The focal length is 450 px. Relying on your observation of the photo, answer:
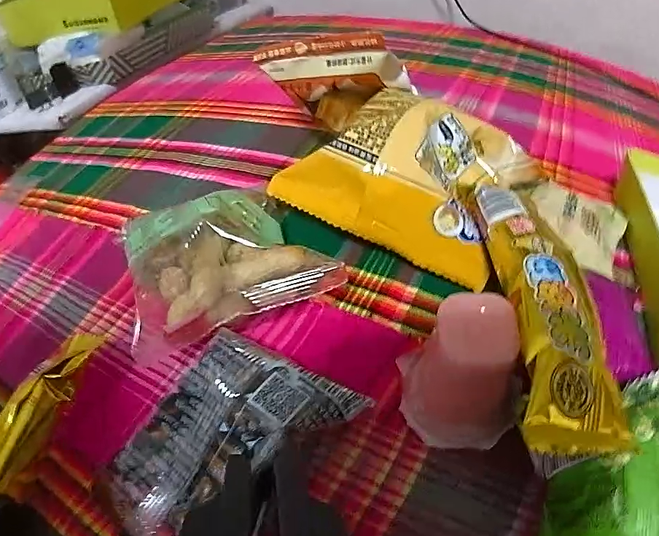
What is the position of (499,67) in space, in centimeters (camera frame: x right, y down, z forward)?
(17.0, -20.1, 38.8)

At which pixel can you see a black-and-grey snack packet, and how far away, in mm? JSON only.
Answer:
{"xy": [231, 424], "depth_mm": 124}

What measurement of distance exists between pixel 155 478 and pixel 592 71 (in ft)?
1.746

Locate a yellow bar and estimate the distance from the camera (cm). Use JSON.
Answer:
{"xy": [552, 329], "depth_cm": 10.6}

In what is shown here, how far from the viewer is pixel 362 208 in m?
0.182

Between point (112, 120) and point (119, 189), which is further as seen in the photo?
point (112, 120)

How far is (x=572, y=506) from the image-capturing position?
0.315ft

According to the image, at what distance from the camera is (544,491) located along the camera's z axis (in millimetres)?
124

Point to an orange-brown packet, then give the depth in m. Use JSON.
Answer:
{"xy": [326, 71], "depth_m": 0.217}

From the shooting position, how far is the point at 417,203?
17.6 centimetres

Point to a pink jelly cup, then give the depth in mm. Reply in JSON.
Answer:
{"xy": [468, 365], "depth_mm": 118}

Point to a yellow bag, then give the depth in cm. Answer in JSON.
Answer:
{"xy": [399, 176], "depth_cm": 17.6}

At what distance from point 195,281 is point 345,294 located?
0.063 metres

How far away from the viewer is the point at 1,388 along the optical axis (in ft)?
0.551

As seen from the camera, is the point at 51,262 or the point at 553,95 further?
the point at 553,95

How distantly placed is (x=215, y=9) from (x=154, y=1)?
0.215 m

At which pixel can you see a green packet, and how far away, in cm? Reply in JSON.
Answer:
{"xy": [618, 511], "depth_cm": 8.7}

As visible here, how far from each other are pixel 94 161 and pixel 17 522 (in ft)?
0.935

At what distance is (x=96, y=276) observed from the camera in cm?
21.5

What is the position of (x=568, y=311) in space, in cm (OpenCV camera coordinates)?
(6.6, 0.9, 11.0)

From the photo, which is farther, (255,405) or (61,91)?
(61,91)

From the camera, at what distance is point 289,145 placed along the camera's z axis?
28.8 cm

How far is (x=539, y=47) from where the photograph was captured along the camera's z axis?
449 millimetres
